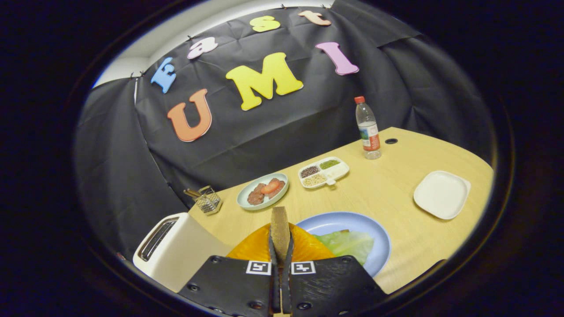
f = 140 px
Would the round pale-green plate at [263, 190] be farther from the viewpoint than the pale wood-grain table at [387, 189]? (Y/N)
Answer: Y.
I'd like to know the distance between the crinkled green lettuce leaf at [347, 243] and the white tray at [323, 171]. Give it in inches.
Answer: 12.4 in.
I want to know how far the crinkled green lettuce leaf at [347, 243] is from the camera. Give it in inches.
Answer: 6.5 in.
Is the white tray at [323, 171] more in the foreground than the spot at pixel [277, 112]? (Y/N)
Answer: Y.
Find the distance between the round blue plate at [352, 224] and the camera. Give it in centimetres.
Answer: 21.2 cm.
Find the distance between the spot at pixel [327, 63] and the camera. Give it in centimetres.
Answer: 58.2 cm.
